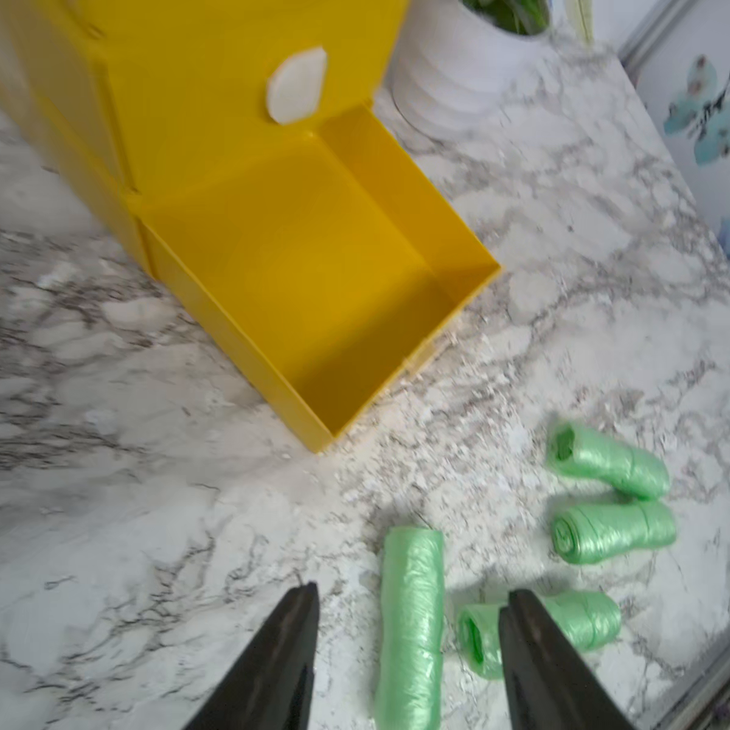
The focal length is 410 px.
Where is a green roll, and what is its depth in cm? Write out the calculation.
Position in the image: (406, 690)
Edge pixels: (382, 627), (441, 630)
Apparent span = sqrt((441 - 382)**2 + (630 - 627)**2) = 59 px
Physical span ~ 3.5 cm
Depth = focal length * physical span / apparent span = 410 * 3.5 / 59 = 24.3 cm
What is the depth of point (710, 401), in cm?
45.9
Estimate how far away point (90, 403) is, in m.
0.24
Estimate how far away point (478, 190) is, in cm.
42.5
